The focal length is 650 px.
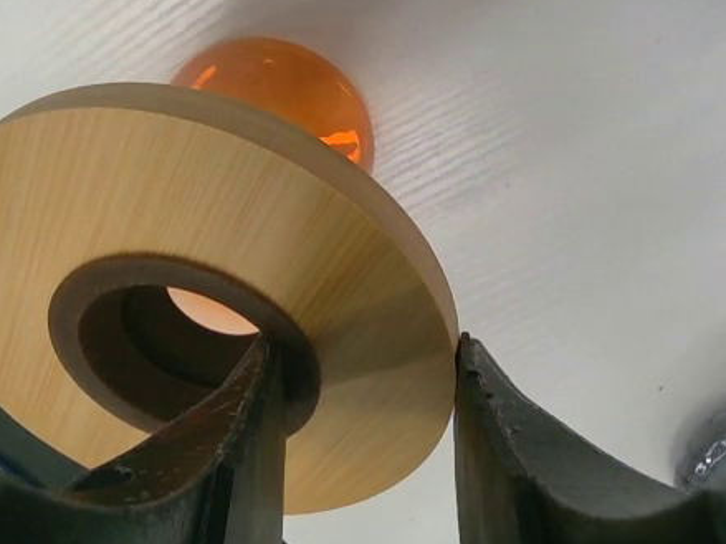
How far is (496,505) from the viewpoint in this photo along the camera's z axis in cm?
8.5

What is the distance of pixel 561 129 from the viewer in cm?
27.2

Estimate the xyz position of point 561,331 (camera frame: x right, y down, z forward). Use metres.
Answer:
(0.101, 0.030, 0.326)

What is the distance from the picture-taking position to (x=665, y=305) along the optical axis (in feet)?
1.042

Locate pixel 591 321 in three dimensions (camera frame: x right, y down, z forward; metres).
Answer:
(0.115, 0.025, 0.323)

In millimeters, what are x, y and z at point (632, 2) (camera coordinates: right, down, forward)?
(106, -106, 246)

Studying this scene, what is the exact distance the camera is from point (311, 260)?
0.117 m

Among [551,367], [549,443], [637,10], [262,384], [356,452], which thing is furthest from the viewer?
[551,367]

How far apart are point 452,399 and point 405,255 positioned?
0.038 m

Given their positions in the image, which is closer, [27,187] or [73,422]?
[27,187]

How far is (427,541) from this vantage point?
1.332ft

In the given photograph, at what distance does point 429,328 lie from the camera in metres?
0.124

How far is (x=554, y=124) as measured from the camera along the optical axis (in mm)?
271

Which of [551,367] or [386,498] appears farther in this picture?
[386,498]

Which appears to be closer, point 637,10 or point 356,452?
point 356,452

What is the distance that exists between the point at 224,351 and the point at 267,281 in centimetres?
4.9

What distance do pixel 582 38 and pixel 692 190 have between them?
90mm

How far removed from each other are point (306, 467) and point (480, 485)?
0.068 metres

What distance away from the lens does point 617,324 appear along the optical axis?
32.4 centimetres

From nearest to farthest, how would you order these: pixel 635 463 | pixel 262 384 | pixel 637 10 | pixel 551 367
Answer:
pixel 262 384, pixel 637 10, pixel 551 367, pixel 635 463

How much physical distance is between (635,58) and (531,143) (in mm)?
53

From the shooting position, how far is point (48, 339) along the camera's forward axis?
142 millimetres

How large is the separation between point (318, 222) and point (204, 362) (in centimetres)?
6.9
